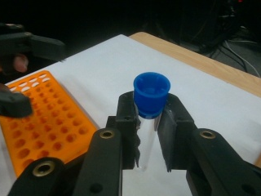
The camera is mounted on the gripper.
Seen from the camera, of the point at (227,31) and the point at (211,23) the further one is the point at (227,31).
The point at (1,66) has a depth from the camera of two hundred one millimetres.
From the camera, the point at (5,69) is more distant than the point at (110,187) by one hundred fifty-seven millimetres.
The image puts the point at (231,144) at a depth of two hundred ninety-nine millimetres.
